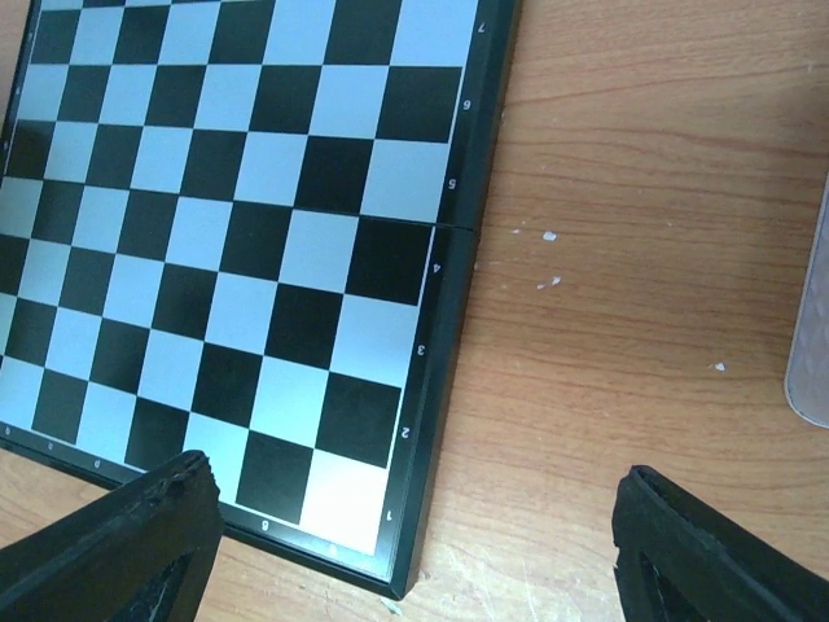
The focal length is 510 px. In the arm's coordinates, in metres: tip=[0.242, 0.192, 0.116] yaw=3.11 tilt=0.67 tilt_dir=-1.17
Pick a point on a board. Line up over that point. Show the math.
Board: at (242, 191)
Where the gripper would land: (511, 423)
Gap right in the image ≈ -0.113 m
Gap up in the image ≈ 0.100 m
Image right, in the arm's axes = (cos(yaw), sin(yaw)) = (cos(3.11), sin(3.11)) = (-1.000, 0.032)
Image up, in the arm's axes = (-sin(yaw), cos(yaw)) = (-0.032, -1.000)
Move = gap right × image right + gap up × image up = -0.113 × (-1.000, 0.032) + 0.100 × (-0.032, -1.000) = (0.110, -0.104) m
Target = tip + move = (0.242, 0.192) + (0.110, -0.104) = (0.352, 0.088) m
Length of the move = √(0.110² + (-0.104)²) = 0.151 m
Lined up to begin with (within 0.02 m)? 0.151 ≥ 0.02, so no
